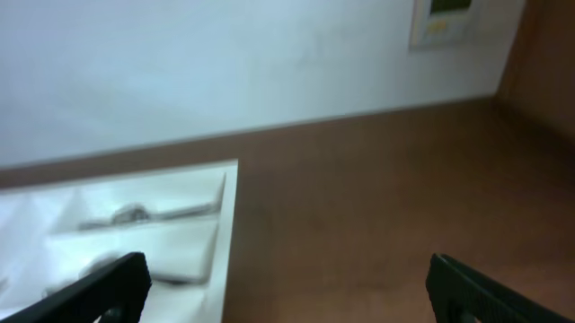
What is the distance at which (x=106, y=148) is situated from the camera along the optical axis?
25.93 inches

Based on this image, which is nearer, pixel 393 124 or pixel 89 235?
pixel 89 235

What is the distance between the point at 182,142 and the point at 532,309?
0.66 metres

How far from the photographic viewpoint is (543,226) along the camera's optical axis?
1.239ft

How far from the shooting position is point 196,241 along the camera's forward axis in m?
0.40

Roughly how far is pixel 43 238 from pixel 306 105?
0.51 m

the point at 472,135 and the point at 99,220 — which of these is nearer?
the point at 99,220

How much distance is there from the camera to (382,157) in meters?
0.53

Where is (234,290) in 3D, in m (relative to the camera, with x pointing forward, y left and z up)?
(0.353, 0.061, -0.158)

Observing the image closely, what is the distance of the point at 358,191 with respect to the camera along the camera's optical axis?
469 millimetres

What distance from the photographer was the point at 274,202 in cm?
46.8

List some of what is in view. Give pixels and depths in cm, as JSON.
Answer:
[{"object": "small pale wall plate", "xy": [446, 20], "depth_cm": 57.2}]

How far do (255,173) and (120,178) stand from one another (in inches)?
8.84

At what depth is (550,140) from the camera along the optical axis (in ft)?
1.71

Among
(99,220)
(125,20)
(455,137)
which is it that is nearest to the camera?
(99,220)

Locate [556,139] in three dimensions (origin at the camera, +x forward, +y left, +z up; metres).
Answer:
(0.521, -0.490, 0.038)

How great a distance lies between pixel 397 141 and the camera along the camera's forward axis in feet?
1.87

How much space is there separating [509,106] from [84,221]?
0.86m
